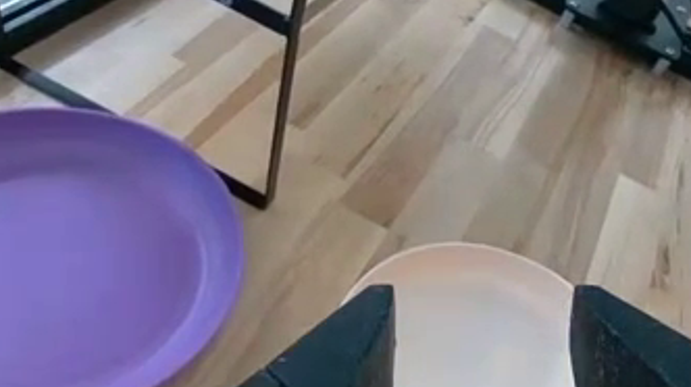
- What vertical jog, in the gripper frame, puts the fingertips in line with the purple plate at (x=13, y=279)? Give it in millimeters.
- down: 100 mm
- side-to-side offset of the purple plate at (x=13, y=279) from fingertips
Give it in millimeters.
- left: 225 mm
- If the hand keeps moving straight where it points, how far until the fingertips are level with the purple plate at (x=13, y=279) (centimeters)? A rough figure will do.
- 21 cm
